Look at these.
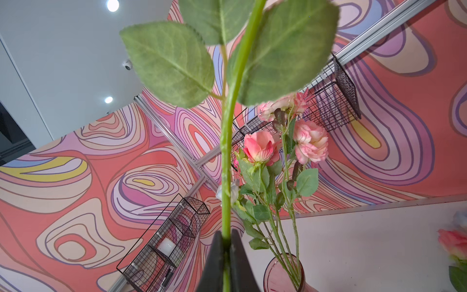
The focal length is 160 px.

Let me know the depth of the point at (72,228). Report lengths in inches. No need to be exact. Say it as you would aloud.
twenty-four inches

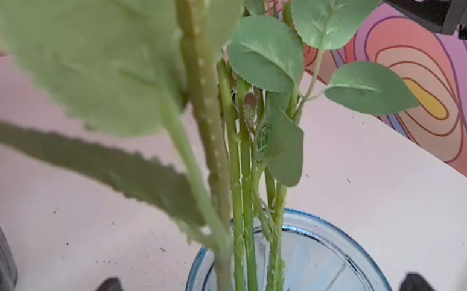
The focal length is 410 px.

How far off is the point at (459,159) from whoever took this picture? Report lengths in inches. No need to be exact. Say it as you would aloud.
twenty-seven inches

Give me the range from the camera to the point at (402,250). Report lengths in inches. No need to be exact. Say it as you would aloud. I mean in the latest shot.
twenty inches

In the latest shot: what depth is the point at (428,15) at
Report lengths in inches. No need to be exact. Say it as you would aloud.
eleven inches

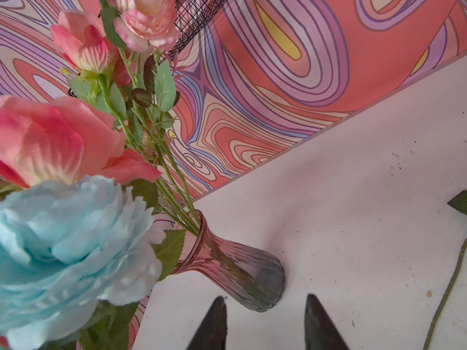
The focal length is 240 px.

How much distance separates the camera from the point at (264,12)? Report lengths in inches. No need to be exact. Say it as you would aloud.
nineteen inches

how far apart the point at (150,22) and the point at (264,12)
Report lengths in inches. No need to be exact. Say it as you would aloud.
thirteen inches

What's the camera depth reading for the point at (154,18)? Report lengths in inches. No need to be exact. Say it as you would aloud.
nine inches

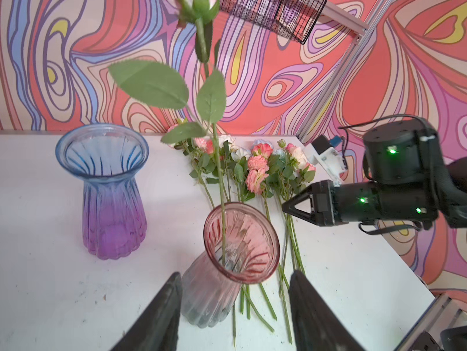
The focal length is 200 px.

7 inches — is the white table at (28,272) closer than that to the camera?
no

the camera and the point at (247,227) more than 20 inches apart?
no

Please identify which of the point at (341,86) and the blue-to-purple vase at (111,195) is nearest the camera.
the blue-to-purple vase at (111,195)

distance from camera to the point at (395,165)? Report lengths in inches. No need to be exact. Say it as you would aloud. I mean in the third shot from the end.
twenty-four inches

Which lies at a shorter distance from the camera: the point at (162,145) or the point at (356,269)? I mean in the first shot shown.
the point at (356,269)

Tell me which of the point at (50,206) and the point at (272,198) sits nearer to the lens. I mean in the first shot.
the point at (272,198)

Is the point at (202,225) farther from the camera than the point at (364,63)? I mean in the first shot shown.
yes

